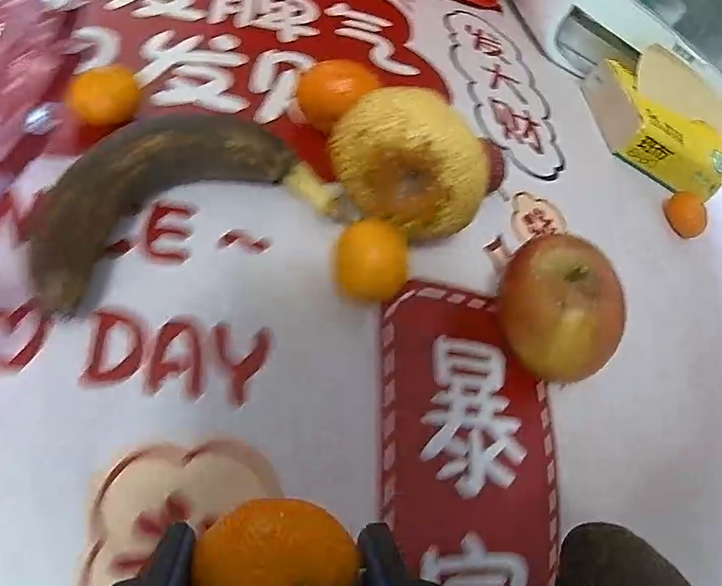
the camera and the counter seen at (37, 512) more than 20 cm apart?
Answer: nope
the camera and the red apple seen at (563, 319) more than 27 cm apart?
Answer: nope
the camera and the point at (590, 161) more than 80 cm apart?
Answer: nope
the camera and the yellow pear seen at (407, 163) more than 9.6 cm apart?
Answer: yep
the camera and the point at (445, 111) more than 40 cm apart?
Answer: nope
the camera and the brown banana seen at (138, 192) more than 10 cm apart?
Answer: yep
